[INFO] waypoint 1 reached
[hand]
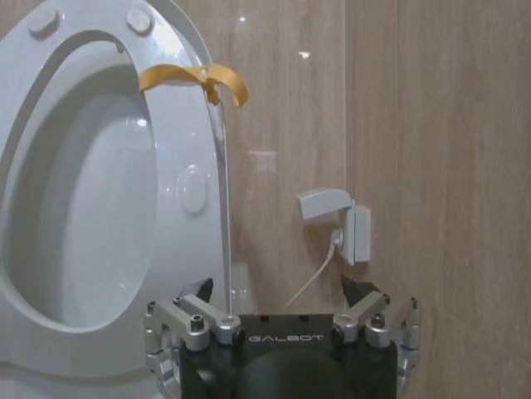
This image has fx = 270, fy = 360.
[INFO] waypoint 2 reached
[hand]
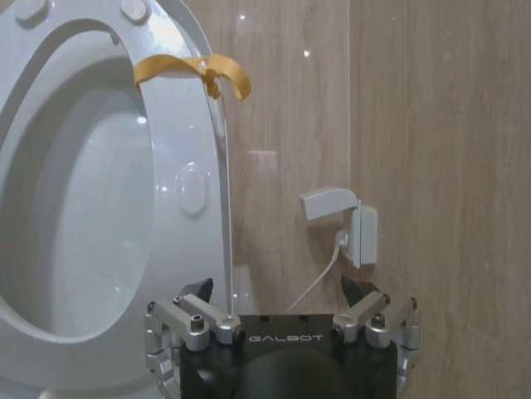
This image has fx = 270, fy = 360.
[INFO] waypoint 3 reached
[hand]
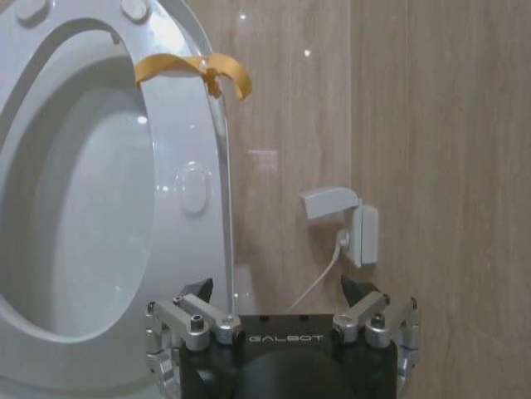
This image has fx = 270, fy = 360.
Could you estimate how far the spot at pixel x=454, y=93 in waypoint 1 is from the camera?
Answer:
13.4 in
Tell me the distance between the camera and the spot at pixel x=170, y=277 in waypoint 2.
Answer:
11.7 in
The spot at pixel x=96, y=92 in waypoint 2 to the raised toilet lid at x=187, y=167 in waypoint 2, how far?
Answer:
8.2 in
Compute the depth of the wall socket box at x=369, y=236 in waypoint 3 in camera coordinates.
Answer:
22.1 in
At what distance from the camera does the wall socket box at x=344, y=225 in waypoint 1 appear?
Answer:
23.7 in
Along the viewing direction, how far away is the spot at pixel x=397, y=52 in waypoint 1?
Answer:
18.4 in
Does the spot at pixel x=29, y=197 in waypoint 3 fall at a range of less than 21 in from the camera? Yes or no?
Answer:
yes
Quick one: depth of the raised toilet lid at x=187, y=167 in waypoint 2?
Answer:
12.2 in
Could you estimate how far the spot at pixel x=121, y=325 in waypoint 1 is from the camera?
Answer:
12.7 in
